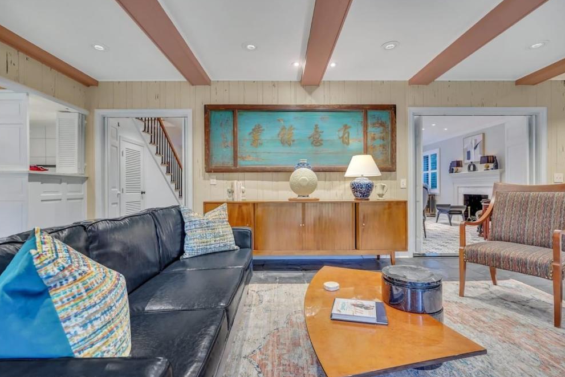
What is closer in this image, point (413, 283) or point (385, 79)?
point (413, 283)

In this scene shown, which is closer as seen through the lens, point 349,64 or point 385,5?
point 385,5

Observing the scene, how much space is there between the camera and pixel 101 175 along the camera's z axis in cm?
350

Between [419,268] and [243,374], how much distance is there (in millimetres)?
1106

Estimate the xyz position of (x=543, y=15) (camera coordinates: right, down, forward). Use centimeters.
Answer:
(217, -144, 215)

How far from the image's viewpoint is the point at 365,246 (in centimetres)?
303

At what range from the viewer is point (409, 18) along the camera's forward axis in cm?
218

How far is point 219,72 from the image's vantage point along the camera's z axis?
3.25 metres

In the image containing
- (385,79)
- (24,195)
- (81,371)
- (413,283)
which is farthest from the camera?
(385,79)

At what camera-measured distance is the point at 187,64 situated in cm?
285

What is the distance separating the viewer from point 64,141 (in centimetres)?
336

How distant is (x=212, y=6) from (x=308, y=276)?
8.74ft

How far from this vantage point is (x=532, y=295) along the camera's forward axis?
2278 millimetres

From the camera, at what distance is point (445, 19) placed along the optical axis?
7.12ft

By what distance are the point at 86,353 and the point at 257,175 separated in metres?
2.90

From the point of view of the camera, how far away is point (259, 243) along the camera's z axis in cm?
303

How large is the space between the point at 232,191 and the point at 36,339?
268 centimetres

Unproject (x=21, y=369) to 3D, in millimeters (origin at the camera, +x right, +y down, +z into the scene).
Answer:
(-602, 418, 603)

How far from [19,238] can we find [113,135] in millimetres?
3229

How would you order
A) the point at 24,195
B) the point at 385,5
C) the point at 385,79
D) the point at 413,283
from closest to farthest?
the point at 413,283 < the point at 385,5 < the point at 24,195 < the point at 385,79

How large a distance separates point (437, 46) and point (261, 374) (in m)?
3.19

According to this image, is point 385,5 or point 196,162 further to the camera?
point 196,162

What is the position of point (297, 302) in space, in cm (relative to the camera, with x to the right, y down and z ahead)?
(13, 95, 217)
